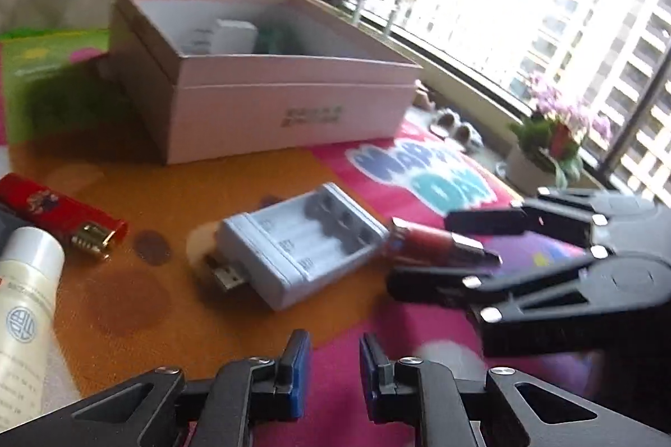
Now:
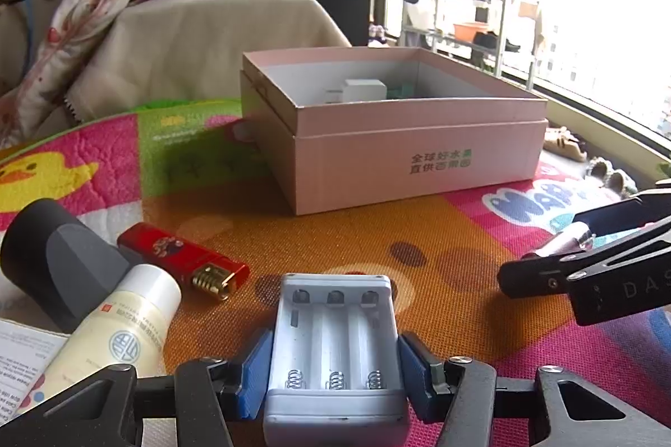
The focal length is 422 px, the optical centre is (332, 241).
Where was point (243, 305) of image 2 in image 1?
[124, 264]
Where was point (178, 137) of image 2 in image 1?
[41, 71]
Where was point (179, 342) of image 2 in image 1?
[67, 310]
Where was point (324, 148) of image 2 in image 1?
[202, 99]
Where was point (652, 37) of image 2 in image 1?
[523, 7]
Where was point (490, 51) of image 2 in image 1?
out of view
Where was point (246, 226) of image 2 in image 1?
[116, 176]
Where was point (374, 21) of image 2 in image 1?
out of view
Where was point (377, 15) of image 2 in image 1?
out of view
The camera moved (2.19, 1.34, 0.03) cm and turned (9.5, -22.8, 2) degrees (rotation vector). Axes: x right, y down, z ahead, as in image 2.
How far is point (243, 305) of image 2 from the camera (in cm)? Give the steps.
In image 1: (124, 264)
Lens distortion: too large to triangulate
Estimated depth ≈ 19.1 cm
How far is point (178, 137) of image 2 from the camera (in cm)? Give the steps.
In image 1: (41, 71)
Lens distortion: too large to triangulate
Estimated depth ≈ 36.1 cm
